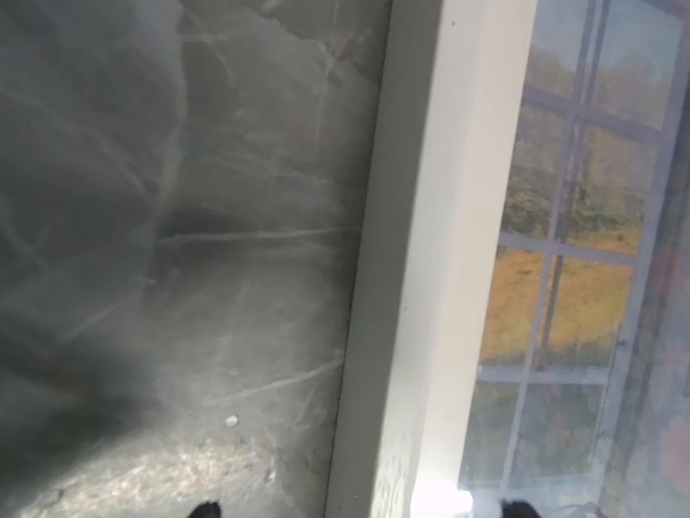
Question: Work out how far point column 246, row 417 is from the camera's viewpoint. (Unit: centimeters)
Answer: It's roughly 12.8 centimeters from the lens.

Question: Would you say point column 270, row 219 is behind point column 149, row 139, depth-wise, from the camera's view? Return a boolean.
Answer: True

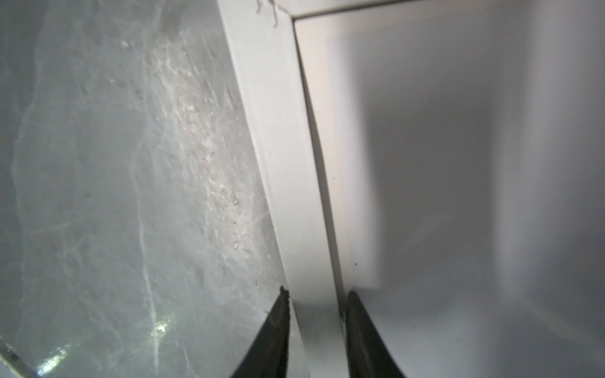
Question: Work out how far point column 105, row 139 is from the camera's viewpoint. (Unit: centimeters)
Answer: It's roughly 8.3 centimeters from the lens.

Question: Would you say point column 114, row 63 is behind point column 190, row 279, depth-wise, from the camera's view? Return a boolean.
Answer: False

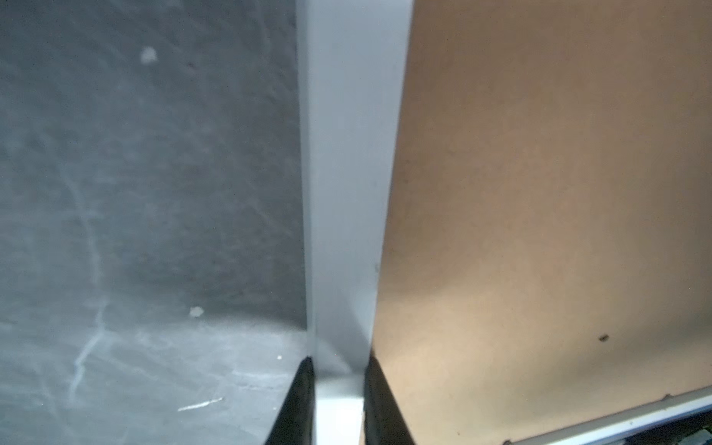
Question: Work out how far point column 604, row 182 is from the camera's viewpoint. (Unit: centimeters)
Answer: It's roughly 9.6 centimeters from the lens.

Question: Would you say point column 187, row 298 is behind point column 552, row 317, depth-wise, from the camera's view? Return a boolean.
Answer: False

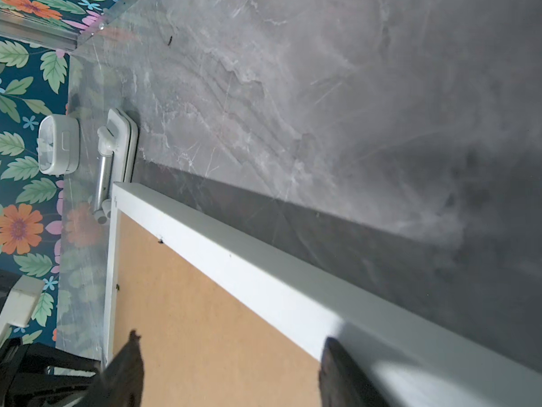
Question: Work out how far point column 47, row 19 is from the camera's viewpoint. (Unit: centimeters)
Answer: It's roughly 48.3 centimeters from the lens.

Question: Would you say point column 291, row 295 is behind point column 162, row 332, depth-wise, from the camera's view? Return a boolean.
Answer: False

